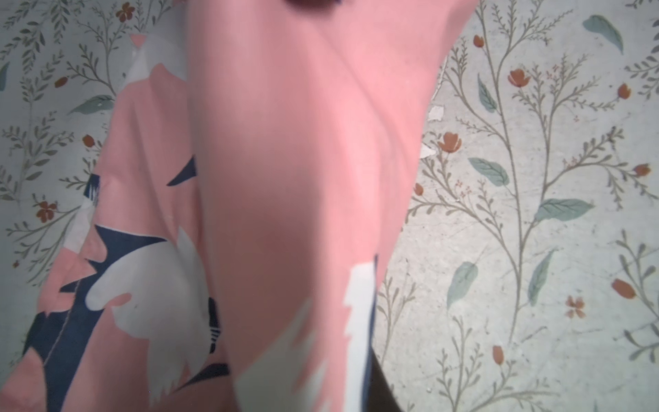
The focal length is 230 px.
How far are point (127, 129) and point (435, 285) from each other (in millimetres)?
194

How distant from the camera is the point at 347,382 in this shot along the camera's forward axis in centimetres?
7.1

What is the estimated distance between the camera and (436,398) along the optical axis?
0.377ft

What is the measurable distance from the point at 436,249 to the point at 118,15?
263 millimetres

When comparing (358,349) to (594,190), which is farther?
(594,190)

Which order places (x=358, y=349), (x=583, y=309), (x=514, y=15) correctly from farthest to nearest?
(x=514, y=15), (x=583, y=309), (x=358, y=349)

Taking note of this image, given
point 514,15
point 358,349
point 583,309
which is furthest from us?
point 514,15

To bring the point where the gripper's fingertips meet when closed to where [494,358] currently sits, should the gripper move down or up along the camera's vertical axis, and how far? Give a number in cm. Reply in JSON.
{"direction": "down", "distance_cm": 2.2}

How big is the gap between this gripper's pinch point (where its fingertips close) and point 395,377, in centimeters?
5.1

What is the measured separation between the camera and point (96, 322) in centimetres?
12.6

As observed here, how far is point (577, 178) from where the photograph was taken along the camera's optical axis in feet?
0.420

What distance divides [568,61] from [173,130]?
238 millimetres

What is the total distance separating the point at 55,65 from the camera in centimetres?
16.3

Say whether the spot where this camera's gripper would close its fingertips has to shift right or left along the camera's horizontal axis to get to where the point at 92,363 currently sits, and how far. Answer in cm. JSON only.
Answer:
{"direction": "left", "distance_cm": 12.5}

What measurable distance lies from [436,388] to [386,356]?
2.7cm

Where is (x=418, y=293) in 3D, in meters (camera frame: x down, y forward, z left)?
(0.045, 0.124, -0.048)

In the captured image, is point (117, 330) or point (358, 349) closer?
point (358, 349)

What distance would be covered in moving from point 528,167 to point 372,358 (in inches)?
5.18

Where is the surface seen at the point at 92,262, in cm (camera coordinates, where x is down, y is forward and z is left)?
(3.1, 13.1, 13.5)

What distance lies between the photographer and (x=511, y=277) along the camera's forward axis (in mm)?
122

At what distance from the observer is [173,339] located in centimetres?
11.9

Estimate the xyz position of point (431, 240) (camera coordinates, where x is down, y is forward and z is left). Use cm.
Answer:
(1.9, 12.8, -5.6)

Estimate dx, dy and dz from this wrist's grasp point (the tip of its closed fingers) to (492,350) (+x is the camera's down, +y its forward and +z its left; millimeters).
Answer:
(19, 22, -83)

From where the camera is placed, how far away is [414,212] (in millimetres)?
131

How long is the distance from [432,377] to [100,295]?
7.24 inches

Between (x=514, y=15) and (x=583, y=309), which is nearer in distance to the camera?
(x=583, y=309)

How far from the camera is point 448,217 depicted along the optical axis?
0.129 m
